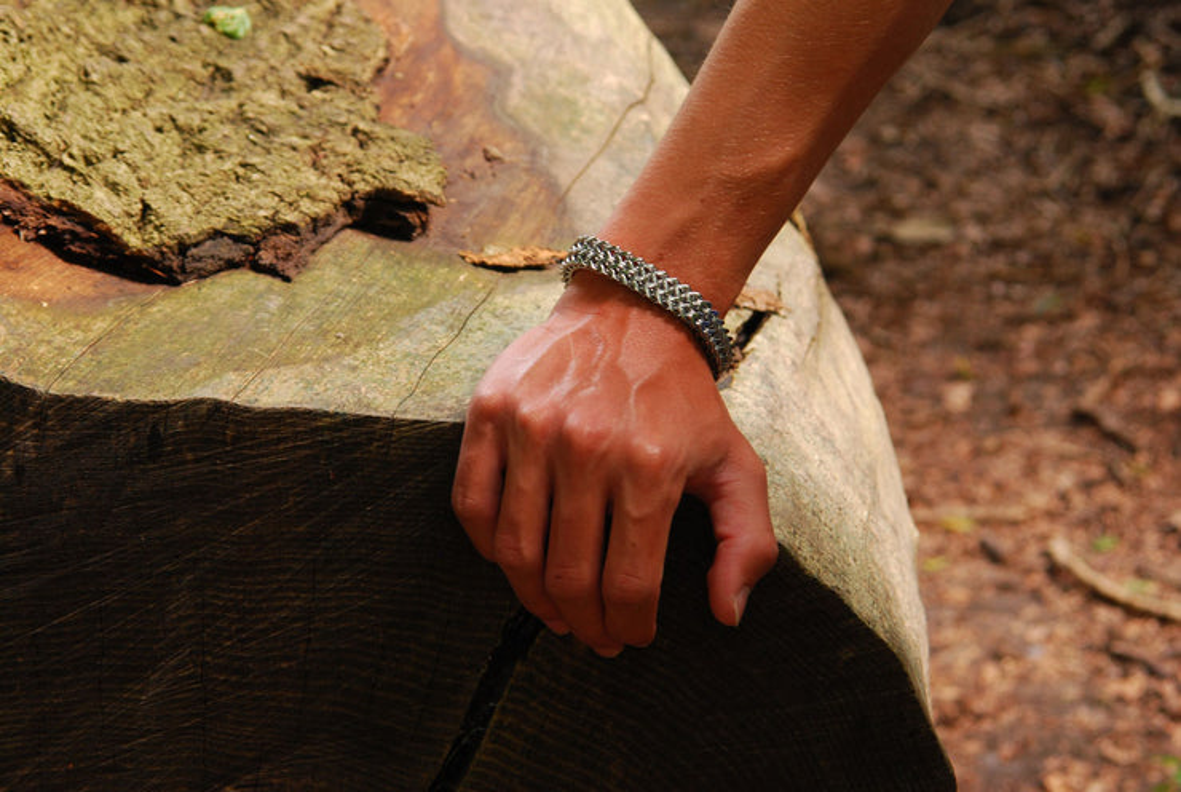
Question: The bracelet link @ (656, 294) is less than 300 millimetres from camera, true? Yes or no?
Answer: no

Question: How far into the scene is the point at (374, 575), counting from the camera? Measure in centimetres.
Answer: about 54.6 centimetres

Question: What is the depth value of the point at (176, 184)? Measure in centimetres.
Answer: about 59.1 centimetres

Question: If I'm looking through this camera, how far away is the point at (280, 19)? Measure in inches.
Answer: about 27.2 inches

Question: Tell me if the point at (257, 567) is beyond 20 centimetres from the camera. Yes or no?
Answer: yes

